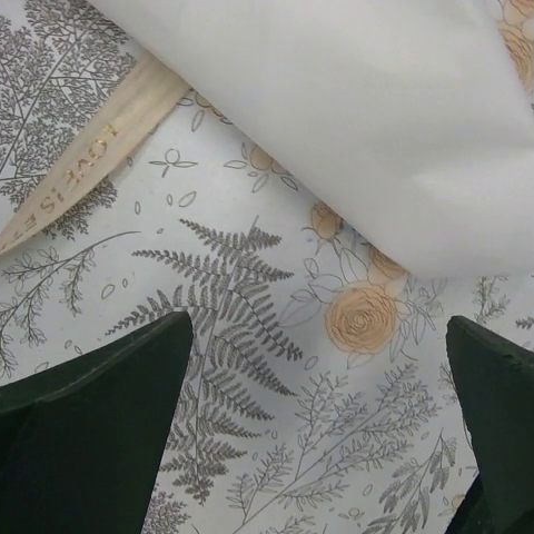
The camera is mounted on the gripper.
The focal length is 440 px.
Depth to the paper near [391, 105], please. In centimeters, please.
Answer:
15.1 centimeters
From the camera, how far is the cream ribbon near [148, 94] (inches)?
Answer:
7.7 inches
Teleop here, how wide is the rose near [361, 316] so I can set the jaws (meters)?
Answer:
0.039 meters
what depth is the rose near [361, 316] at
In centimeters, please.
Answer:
23.4 centimeters
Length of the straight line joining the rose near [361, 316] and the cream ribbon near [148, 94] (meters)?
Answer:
0.149 meters
